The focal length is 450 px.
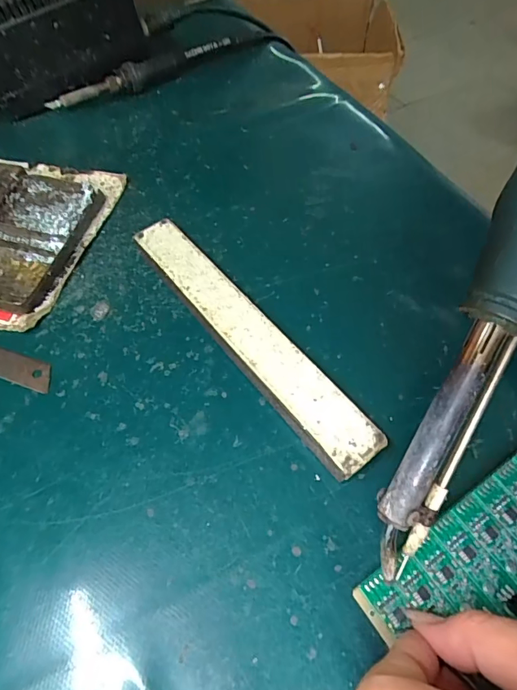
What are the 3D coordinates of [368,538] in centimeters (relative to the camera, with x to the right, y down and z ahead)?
(5.0, 8.8, 20.3)

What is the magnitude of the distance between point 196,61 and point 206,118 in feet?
0.265

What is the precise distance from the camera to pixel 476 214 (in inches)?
11.83

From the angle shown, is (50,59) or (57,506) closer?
(57,506)

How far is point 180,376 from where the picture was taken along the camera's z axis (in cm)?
25.5

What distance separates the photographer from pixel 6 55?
1.186 feet

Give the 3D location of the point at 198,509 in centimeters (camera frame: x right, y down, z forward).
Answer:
(-2.9, 7.9, 21.6)

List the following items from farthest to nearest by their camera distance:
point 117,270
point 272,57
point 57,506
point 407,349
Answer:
point 272,57 > point 117,270 > point 407,349 > point 57,506

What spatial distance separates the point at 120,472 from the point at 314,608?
0.111 metres

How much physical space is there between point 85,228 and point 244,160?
0.135 metres

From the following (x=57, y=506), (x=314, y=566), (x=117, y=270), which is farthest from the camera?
(x=117, y=270)

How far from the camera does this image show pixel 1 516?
21.9 cm

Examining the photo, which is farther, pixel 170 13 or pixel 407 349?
pixel 170 13

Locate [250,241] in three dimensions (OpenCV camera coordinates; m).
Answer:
(-0.005, -0.071, 0.309)

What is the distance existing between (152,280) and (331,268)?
4.63 inches

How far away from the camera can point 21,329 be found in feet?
0.899

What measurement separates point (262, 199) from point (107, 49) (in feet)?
0.688

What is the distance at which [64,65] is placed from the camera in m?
0.386

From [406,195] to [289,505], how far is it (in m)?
0.232

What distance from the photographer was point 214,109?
1.285 feet

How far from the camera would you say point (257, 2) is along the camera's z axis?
3.747 ft

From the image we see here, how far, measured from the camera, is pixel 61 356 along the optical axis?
0.266m

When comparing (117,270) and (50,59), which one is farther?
(50,59)
